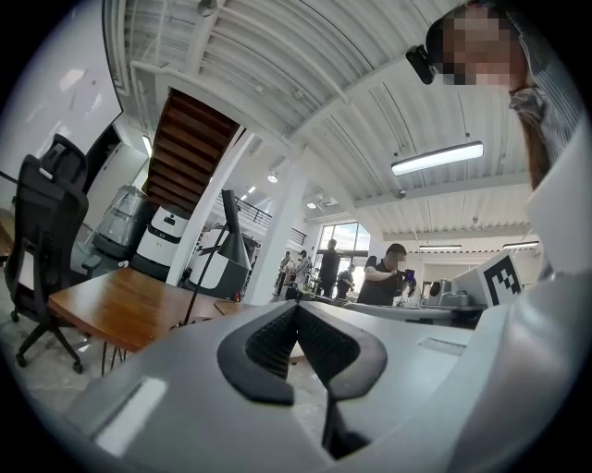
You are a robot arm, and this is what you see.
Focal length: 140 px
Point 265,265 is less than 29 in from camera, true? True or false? False.
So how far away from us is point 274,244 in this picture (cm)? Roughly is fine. Around 152 cm.
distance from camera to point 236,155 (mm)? Around 1498 mm.
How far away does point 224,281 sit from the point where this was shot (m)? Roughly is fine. Around 1.55 m.
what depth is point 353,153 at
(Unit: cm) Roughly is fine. Around 180 cm.
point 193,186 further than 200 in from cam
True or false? False.
